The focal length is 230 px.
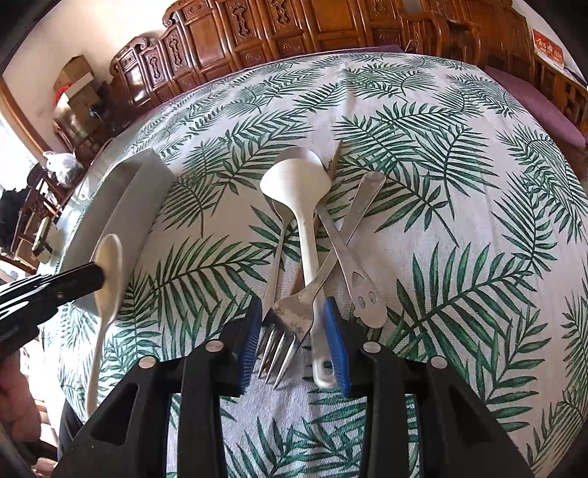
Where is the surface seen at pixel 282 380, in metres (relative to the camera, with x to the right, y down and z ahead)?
(-0.006, 0.078, 0.118)

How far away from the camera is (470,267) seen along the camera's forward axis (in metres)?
0.116

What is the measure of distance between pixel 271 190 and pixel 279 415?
0.152 m

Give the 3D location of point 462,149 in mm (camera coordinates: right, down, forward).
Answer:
(169, -98, 163)

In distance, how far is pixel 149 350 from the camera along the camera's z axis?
0.150m

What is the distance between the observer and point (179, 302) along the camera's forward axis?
16.5 cm

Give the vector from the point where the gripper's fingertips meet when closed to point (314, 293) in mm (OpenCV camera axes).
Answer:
(11, -10, 0)

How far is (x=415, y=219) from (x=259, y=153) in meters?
0.172

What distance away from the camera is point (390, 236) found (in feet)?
0.472

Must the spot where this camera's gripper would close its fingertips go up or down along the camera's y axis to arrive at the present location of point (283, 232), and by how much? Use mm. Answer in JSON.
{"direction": "up", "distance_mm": 48}

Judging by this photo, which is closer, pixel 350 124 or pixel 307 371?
pixel 307 371

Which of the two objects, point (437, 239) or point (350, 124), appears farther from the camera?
point (350, 124)

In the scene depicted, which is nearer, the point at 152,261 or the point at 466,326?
the point at 466,326

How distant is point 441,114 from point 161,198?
35.8cm

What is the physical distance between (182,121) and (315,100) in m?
0.302

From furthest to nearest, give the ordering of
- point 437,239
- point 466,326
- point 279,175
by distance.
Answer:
point 279,175, point 437,239, point 466,326

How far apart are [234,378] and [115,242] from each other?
0.121 metres

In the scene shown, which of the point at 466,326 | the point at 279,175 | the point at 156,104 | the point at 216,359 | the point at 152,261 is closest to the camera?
the point at 216,359

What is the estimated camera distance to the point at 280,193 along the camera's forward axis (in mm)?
157

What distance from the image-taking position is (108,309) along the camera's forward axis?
11.6cm

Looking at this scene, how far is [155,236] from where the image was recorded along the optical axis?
0.705ft

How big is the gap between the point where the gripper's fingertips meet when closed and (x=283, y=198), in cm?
7.6

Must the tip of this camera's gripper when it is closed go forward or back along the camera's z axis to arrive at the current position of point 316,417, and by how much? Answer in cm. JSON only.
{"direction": "back", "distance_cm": 2.8}

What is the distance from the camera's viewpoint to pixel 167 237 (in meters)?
0.207

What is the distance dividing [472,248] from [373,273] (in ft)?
0.253

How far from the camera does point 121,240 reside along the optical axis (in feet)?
0.606

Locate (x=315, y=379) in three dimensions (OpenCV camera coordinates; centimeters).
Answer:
(1.2, 7.1, 10.9)
